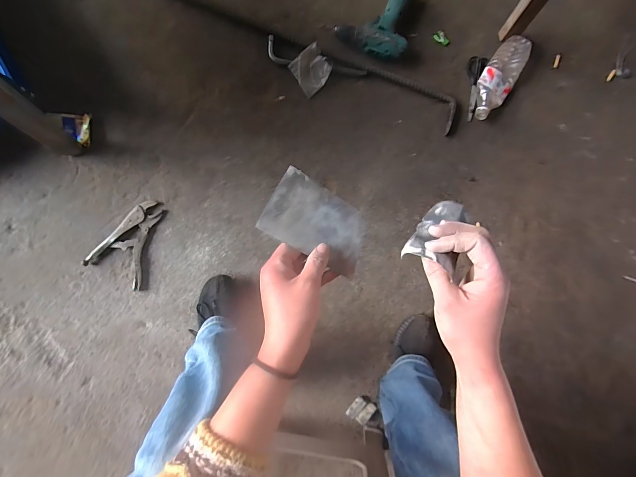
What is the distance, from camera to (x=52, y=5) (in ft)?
2.456

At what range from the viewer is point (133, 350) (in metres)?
0.775

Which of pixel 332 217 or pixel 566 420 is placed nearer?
pixel 332 217

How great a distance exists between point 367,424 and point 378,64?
0.878 metres

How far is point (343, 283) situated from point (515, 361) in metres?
0.481

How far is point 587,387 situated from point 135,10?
59.05 inches

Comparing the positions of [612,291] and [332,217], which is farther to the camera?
[612,291]

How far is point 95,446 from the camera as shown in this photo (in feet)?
2.525

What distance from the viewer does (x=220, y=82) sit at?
2.590 feet

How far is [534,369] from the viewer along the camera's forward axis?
0.826 meters

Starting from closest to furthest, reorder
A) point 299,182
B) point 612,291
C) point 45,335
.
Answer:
point 299,182
point 45,335
point 612,291

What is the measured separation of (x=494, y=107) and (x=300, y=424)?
91.2cm

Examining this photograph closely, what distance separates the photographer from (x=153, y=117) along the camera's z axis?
0.771 m

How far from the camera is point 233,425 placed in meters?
0.280

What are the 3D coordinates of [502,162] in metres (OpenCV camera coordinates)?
(0.468, -0.193, 0.816)

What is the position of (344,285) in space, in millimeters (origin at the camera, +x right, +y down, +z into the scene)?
(66, 116, 796)

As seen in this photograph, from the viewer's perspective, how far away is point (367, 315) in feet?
2.672

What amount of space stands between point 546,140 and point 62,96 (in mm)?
1150

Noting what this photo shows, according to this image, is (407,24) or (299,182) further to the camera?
(407,24)

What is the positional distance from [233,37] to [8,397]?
100.6 cm

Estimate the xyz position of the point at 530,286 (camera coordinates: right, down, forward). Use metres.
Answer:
(0.559, 0.125, 0.846)

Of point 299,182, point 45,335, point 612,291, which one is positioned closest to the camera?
point 299,182

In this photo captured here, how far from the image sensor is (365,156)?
78.1 cm
